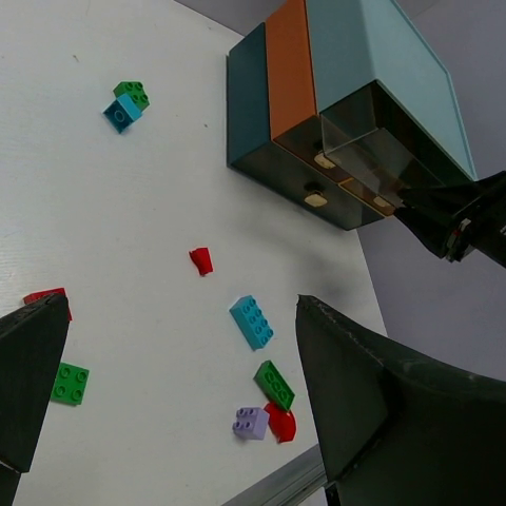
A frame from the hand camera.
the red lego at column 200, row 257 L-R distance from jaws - right by 0.01 meters
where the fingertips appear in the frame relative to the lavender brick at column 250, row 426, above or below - above
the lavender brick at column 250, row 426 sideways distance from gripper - right by 0.07 meters
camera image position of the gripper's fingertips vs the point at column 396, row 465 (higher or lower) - higher
